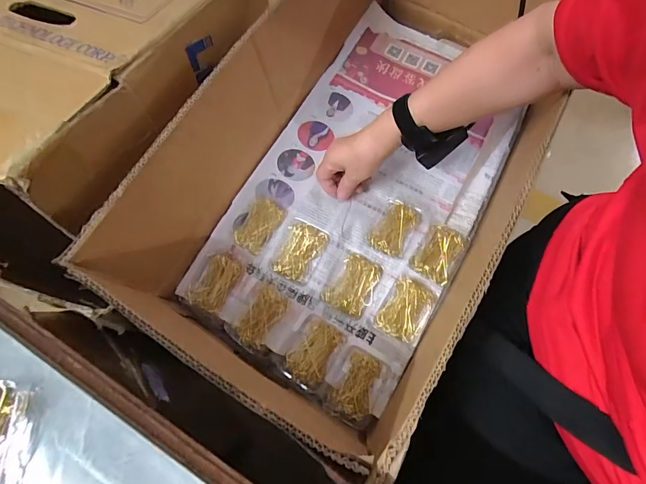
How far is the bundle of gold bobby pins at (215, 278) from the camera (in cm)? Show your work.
Opposite edges: (232, 254), (199, 308)
Physical size: about 8.3 cm
Apparent size = sqrt((232 - 199)^2 + (308 - 254)^2) = 63 px
Focal length: about 390 px
Depth = focal length * physical size / apparent size = 390 * 8.3 / 63 = 51.4 cm
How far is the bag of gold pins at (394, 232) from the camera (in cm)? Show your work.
Opposite edges: (408, 204), (381, 252)
Physical size: about 7.4 cm
Apparent size = sqrt((408 - 381)^2 + (252 - 204)^2) = 55 px
Depth = focal length * physical size / apparent size = 390 * 7.4 / 55 = 52.5 cm
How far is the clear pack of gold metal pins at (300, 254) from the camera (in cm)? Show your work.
Opposite edges: (313, 226), (287, 278)
Physical size: about 7.8 cm
Apparent size = sqrt((313 - 287)^2 + (278 - 226)^2) = 58 px
Depth = focal length * physical size / apparent size = 390 * 7.8 / 58 = 52.4 cm
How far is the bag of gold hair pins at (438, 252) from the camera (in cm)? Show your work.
Opposite edges: (455, 230), (426, 277)
Physical size: about 7.3 cm
Apparent size = sqrt((455 - 426)^2 + (277 - 230)^2) = 55 px
Depth = focal length * physical size / apparent size = 390 * 7.3 / 55 = 51.8 cm
